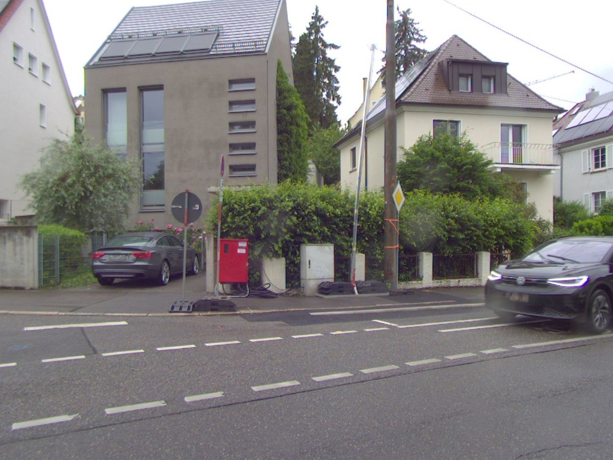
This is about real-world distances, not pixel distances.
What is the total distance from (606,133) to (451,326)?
31.8 m

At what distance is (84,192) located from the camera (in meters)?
15.0

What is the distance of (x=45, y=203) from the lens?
1424 centimetres

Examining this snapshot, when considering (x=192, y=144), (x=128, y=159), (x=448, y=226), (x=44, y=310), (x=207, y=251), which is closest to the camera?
(x=44, y=310)

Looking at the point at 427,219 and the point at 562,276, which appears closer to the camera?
the point at 562,276

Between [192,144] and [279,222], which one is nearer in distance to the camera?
[279,222]

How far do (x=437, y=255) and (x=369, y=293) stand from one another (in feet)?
13.7

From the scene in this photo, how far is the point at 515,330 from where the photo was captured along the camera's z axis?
7.84 metres

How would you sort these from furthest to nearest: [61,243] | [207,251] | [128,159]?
[128,159] → [61,243] → [207,251]

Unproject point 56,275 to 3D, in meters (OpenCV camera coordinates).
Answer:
(-6.87, 1.19, 12.37)

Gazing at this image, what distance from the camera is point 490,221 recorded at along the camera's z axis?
15.3m

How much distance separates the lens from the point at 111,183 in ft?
48.2

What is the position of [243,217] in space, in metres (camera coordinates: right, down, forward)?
(-1.58, -0.30, 11.42)

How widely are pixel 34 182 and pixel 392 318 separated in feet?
40.0

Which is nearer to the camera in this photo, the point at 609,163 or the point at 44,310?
the point at 44,310

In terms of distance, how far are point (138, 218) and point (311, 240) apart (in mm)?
8724

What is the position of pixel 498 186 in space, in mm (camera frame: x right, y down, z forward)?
(8166, -1779, 20478)

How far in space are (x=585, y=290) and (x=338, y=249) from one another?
5.67 meters

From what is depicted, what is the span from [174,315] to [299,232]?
435 cm

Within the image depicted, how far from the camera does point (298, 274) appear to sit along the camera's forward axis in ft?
38.3

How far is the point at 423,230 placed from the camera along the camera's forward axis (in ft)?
45.2

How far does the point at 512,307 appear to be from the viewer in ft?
29.5

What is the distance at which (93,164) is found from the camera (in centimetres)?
1464
